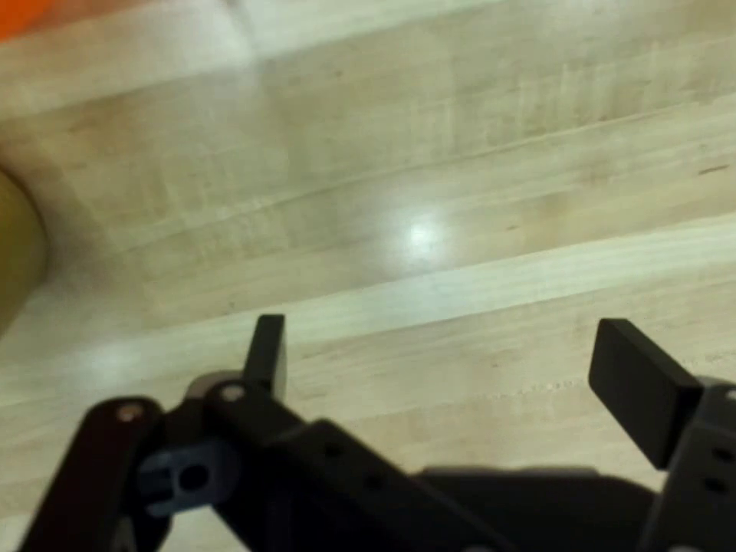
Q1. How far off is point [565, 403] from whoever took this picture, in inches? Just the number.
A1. 11.8

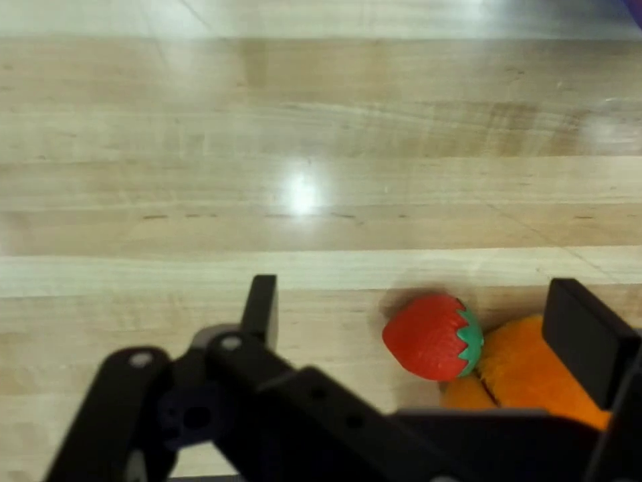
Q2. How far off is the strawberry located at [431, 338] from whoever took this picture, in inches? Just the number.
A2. 9.7

